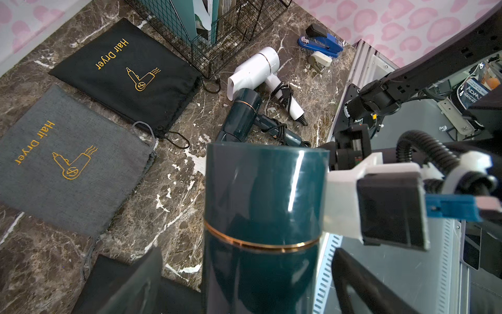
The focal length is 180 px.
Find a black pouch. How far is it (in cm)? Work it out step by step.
Location: (123, 69)
Endpoints: (106, 106), (152, 38)
Apparent size = √((152 - 106)² + (106 - 38)²) = 82 px
True size ≈ 19.4 cm
Depth = focal length × true size / apparent size = 180 × 19.4 / 82 = 42.6 cm
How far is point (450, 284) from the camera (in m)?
0.516
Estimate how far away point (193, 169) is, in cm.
40.6
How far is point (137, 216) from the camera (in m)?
0.359
